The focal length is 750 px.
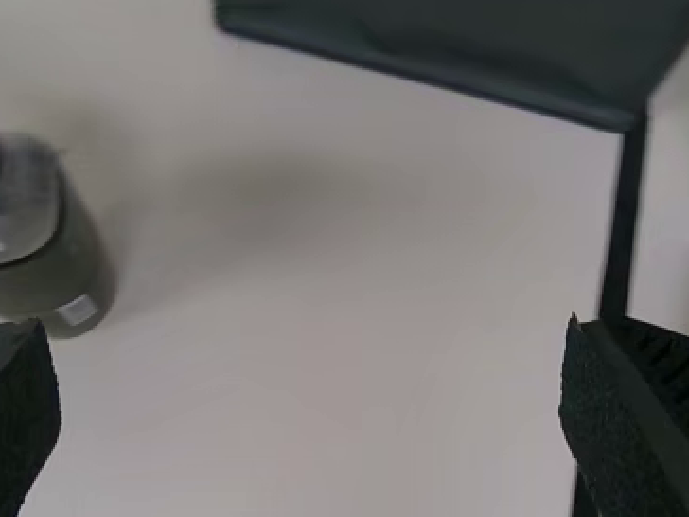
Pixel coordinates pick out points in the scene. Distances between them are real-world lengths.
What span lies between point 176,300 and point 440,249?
16.1cm

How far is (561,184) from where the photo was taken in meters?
0.481

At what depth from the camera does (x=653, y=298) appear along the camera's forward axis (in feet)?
1.488

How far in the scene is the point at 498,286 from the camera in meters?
0.451

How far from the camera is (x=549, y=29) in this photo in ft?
1.445

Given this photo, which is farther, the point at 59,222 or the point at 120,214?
the point at 120,214

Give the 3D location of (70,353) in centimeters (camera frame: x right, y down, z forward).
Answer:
(-15.5, 5.4, 42.4)

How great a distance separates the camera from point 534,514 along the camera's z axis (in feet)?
1.313

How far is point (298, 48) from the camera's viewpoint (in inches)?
19.96

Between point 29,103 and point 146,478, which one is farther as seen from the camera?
point 29,103

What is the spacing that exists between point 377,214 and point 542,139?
0.411 feet

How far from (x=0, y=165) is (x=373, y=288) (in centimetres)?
22.0

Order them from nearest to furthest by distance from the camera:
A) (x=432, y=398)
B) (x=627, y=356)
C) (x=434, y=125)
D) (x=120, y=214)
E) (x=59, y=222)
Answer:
(x=627, y=356) → (x=59, y=222) → (x=432, y=398) → (x=120, y=214) → (x=434, y=125)

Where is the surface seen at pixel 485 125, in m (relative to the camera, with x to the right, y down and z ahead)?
(0.094, -0.088, 0.496)

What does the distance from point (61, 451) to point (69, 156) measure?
184 millimetres

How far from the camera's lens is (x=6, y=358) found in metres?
0.100

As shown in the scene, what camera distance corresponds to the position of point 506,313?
0.445m

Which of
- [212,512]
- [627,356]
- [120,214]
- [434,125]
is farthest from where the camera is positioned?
[434,125]

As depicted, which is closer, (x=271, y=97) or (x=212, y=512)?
(x=212, y=512)

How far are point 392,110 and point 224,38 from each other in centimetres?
12.5

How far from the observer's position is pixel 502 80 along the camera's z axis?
1.608 feet

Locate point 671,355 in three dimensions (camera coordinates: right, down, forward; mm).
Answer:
(44, 13, 98)

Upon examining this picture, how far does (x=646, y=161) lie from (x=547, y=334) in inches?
5.68
